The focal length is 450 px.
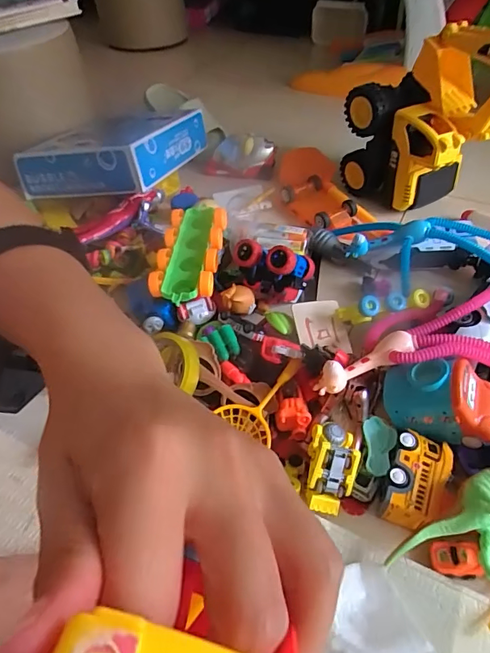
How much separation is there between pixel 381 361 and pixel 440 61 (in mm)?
536

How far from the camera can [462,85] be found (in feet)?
2.32

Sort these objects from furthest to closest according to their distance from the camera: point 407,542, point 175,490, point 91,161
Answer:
point 91,161, point 407,542, point 175,490

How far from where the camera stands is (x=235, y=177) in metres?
0.96

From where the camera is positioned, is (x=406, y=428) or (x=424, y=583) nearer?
(x=424, y=583)

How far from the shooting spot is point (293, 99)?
1326mm

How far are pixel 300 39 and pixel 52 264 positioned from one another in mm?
1753

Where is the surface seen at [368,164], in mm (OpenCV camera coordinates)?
(242, -318, 847)

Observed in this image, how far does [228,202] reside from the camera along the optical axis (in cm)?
81.7

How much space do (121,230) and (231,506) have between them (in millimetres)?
683

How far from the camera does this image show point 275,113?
1.33 m

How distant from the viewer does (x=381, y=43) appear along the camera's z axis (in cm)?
133.0

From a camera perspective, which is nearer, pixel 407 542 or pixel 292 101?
pixel 407 542

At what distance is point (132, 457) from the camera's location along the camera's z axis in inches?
4.80

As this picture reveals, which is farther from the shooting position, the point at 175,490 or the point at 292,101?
the point at 292,101

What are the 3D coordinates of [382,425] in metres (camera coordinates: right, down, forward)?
(0.155, 0.110, 0.493)

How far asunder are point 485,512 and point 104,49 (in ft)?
6.55

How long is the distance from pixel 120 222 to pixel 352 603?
2.039 ft

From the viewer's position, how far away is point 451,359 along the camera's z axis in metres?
0.46

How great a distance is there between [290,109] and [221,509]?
1409 mm

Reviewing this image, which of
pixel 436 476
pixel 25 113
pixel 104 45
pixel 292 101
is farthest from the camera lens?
pixel 104 45

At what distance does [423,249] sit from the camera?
2.102ft

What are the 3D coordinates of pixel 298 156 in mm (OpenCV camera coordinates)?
(116, -361, 929)
